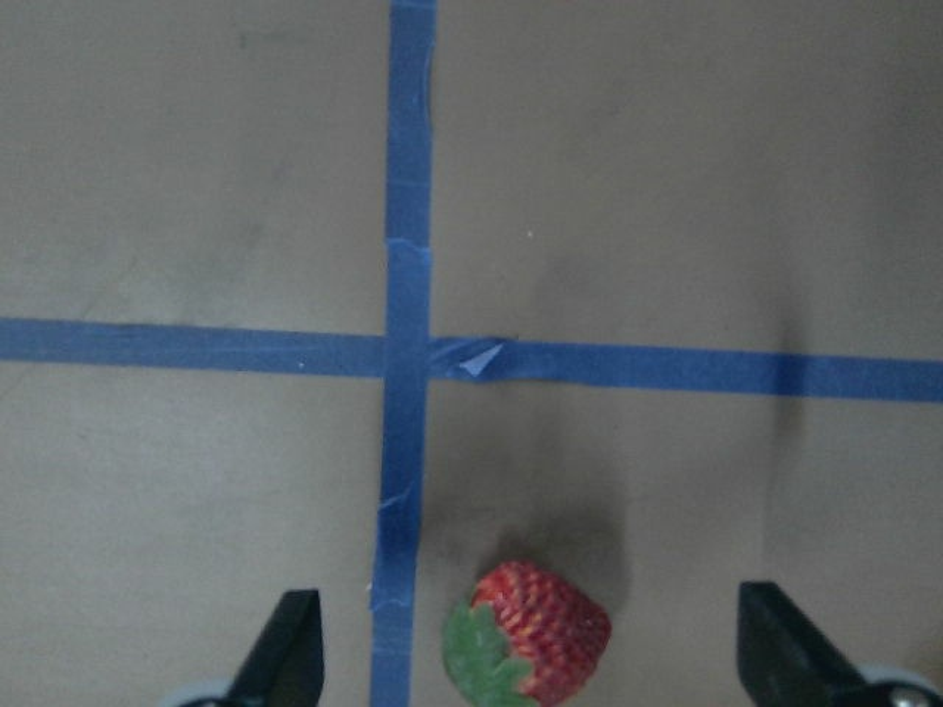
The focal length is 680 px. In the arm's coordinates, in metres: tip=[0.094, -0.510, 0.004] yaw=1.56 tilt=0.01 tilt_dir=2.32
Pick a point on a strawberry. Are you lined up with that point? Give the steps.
Strawberry: pixel (528, 631)
Going straight down, the gripper lands at: (525, 602)
Offset right in the picture ≈ -0.001 m
Offset up in the picture ≈ 0.000 m
Picture right, in the arm's axes = (cos(yaw), sin(yaw)) = (cos(1.56), sin(1.56)) = (0.011, 1.000)
Picture up, in the arm's axes = (-sin(yaw), cos(yaw)) = (-1.000, 0.011)
Move = offset right × picture right + offset up × picture up = -0.001 × (0.011, 1.000) + 0.000 × (-1.000, 0.011) = (0.000, -0.001) m
Target = tip + move = (0.094, -0.510) + (0.000, -0.001) = (0.094, -0.511) m
Length of the move = √(0.000² + (-0.001)²) = 0.001 m
Lined up (within 0.02 m)? 0.001 < 0.02, so yes
